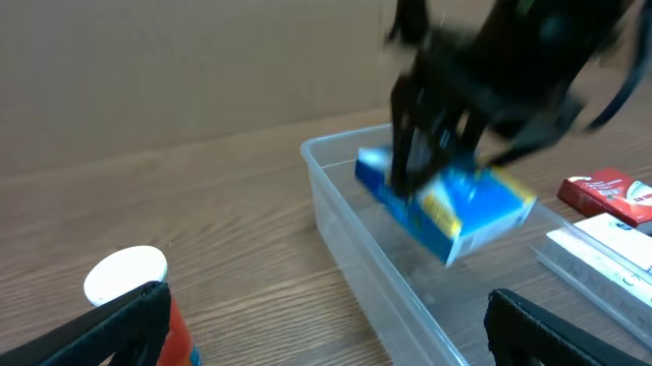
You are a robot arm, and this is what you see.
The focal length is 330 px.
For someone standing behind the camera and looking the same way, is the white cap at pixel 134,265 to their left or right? left
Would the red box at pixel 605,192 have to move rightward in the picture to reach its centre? no
